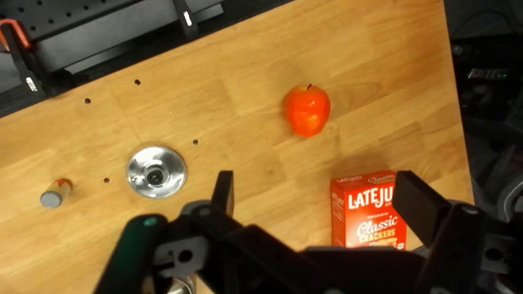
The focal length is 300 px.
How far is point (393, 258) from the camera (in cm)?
9.1
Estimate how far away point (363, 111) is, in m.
0.573
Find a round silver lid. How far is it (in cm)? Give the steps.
Position in the image: (157, 172)
Edges: (126, 172), (186, 172)
Apparent size = 186 - 126 = 60 px
Real size: about 9.6 cm
Depth = focal length * real size / apparent size = 300 * 9.6 / 60 = 48.0 cm
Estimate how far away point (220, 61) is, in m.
0.489
